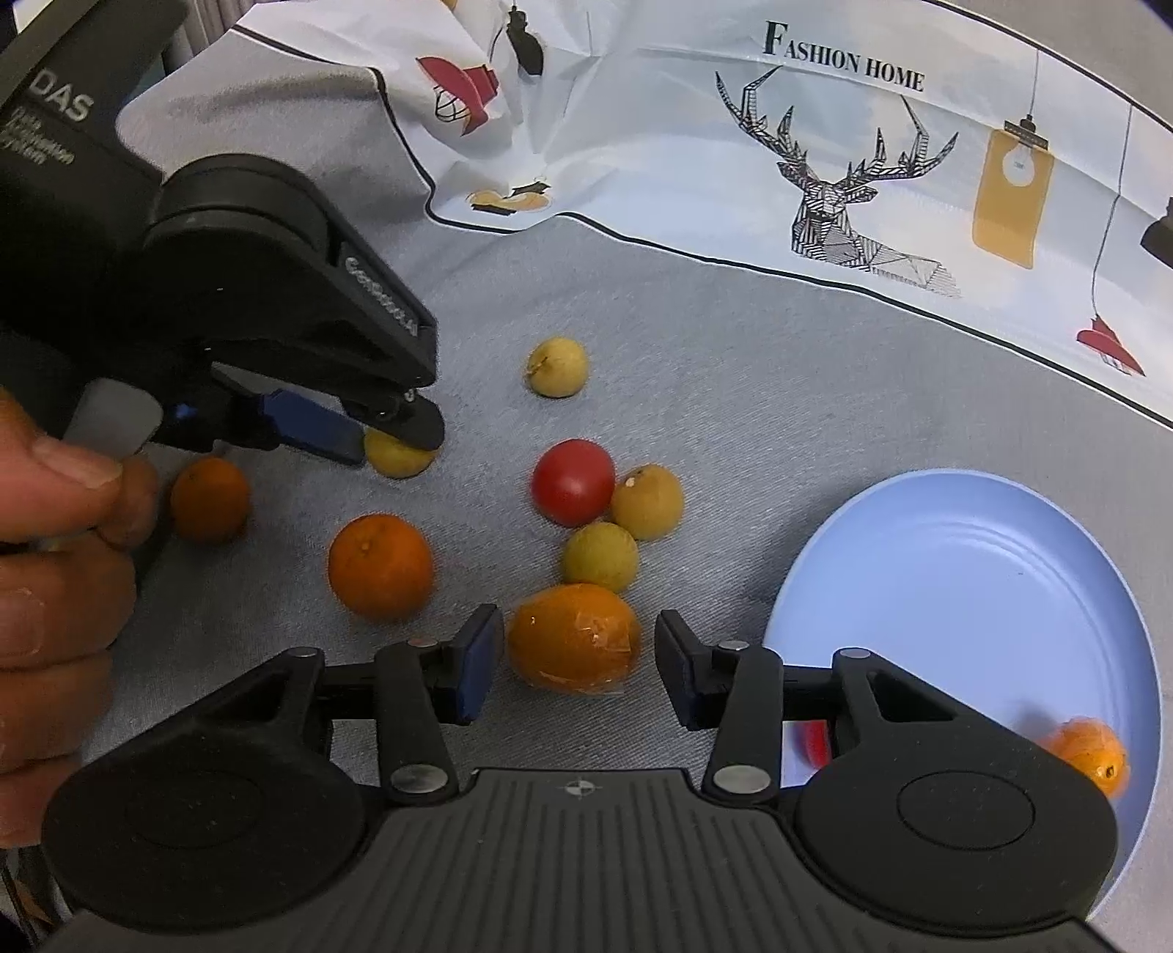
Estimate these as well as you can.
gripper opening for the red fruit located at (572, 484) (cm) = 3
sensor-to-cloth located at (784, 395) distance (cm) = 24
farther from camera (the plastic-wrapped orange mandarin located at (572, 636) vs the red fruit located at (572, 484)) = red fruit
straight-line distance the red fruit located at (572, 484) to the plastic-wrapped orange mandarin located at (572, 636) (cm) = 8
